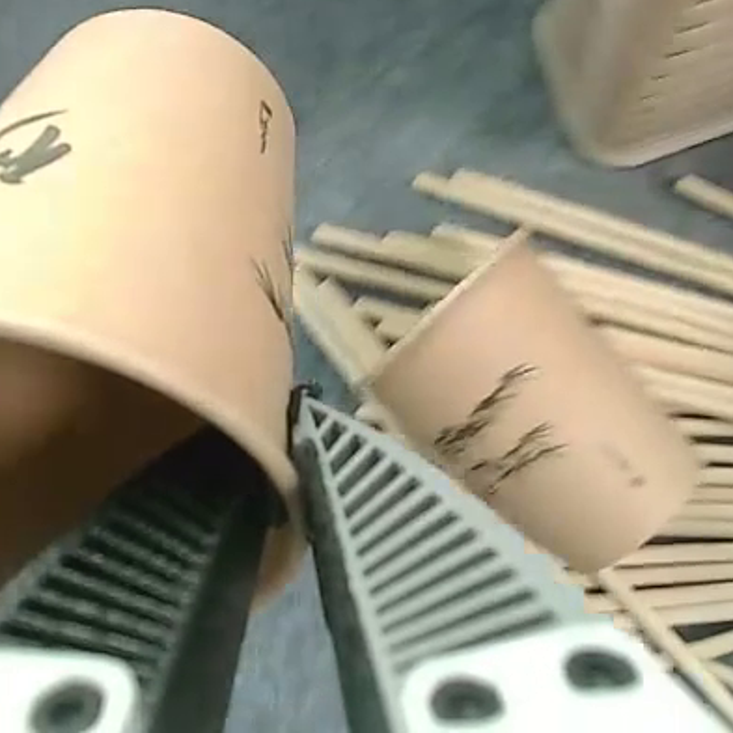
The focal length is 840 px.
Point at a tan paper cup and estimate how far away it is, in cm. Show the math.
Location: (504, 387)
Endpoints: (439, 304), (634, 547)
Span in pixels = sqrt((634 - 439)^2 + (547 - 304)^2) = 312 px
Real span: about 8.9 cm
Distance = focal length * real span / span in pixels = 840 * 8.9 / 312 = 24.0 cm
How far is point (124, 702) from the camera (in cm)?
7.3
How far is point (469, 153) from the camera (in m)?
0.321
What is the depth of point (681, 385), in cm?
29.0
